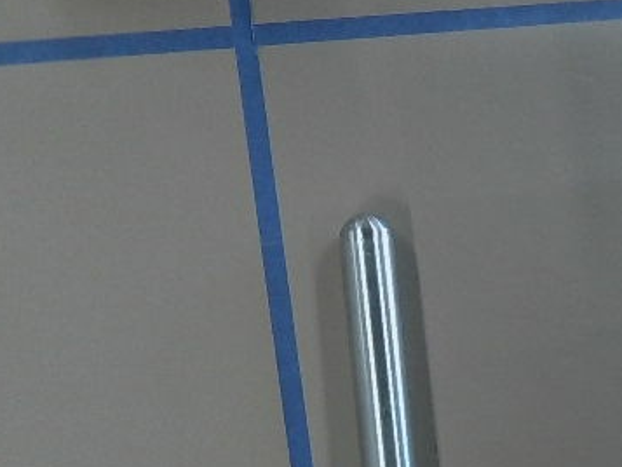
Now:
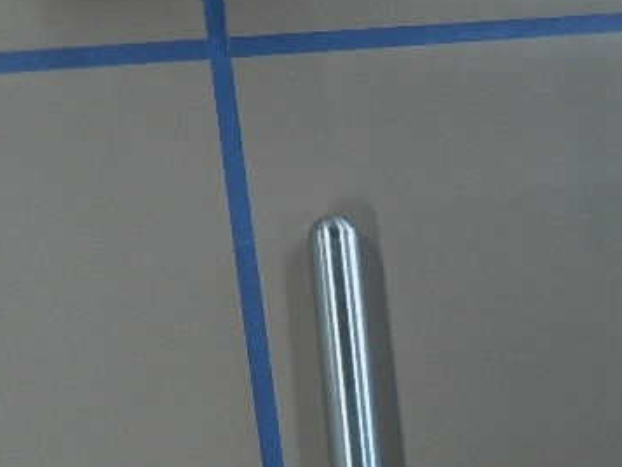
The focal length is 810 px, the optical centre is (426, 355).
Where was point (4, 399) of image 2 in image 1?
[23, 409]
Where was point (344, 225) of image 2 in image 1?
[377, 225]
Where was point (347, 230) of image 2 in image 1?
[381, 231]
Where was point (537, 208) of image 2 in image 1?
[579, 204]
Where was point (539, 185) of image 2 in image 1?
[581, 180]
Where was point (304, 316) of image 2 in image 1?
[334, 320]
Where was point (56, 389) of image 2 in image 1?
[77, 398]
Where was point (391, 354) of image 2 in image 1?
[425, 360]
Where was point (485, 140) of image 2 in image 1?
[525, 132]
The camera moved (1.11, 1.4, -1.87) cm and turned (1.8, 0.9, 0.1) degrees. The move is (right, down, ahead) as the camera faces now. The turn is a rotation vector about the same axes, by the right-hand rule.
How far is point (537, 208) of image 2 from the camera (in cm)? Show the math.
Same point in image 1: (579, 204)
Lens distortion: small
Corrected for the turn = (579, 204) rotated by (-1.8, -0.9, -0.1) degrees = (565, 230)
Shift in x = 565 - 537 = 28 px
Pixels from centre = 565 - 426 = 139 px
Depth = (focal length * move right - pixels from centre * move ahead) / shift = (810 * 1.11 - 139 * (-1.87)) / 28 = (899.1 - (-259.93)) / 28 = 1159.03 / 28 = 41.4 cm
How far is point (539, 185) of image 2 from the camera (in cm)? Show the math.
Same point in image 1: (581, 180)
Lens distortion: small
Corrected for the turn = (581, 180) rotated by (-1.8, -0.9, -0.1) degrees = (567, 207)
Shift in x = 567 - 539 = 28 px
Pixels from centre = 567 - 426 = 141 px
Depth = (focal length * move right - pixels from centre * move ahead) / shift = (810 * 1.11 - 141 * (-1.87)) / 28 = (899.1 - (-263.67)) / 28 = 1162.77 / 28 = 41.5 cm
